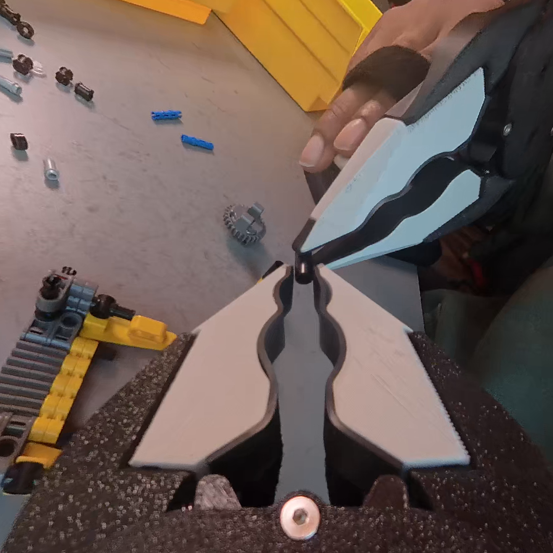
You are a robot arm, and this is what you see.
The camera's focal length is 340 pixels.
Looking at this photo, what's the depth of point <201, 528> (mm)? 49
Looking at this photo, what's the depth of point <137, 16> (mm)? 326
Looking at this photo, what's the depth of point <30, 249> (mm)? 160
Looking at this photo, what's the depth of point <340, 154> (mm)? 159
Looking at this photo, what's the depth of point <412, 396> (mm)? 72
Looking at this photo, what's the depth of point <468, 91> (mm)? 136
